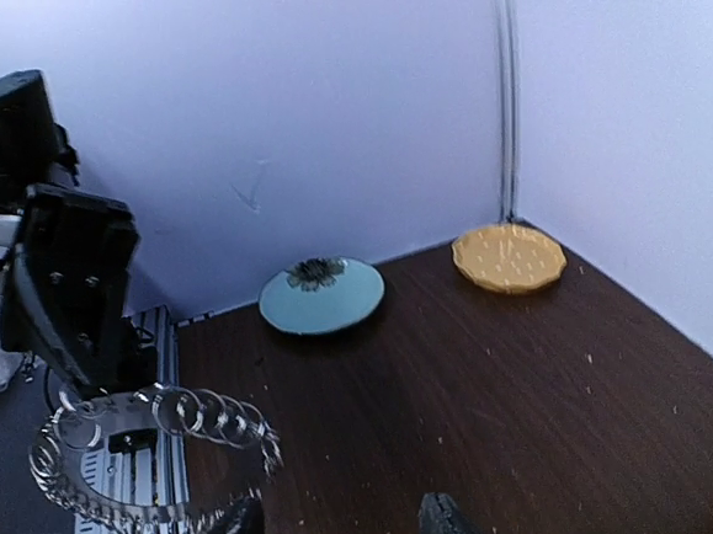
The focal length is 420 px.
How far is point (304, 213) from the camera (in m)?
0.722
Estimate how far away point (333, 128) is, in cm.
65.9
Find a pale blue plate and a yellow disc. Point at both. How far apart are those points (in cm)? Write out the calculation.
Pale blue plate: pixel (320, 295), depth: about 66.9 cm
Yellow disc: pixel (506, 259), depth: about 67.0 cm
Offset in the image plane: about 32.0 cm
Depth offset = 67.0 - 66.9 = 0.1 cm
Total distance = sqrt(offset in the image plane^2 + depth offset^2) = sqrt(32.0^2 + 0.1^2) = 32.0 cm
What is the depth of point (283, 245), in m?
0.740
